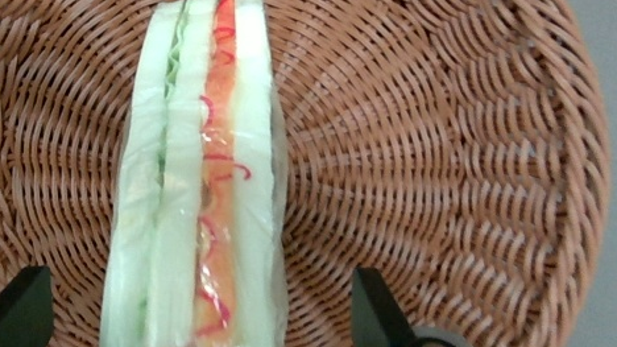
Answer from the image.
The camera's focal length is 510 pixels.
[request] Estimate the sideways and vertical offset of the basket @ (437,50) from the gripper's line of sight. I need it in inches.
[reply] 3.9 to the right, 2.7 up
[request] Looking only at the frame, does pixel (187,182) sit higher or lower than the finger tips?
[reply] higher
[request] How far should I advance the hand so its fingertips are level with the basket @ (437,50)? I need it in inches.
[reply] 3.0
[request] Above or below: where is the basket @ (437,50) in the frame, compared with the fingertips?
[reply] above
